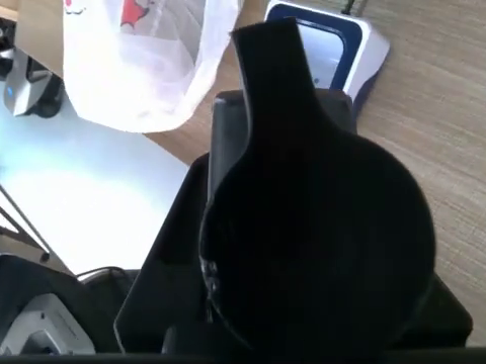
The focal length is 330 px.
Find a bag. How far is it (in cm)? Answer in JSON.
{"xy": [145, 46], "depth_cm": 40.2}
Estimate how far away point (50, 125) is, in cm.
188.8
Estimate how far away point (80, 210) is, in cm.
174.7
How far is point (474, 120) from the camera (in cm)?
25.9
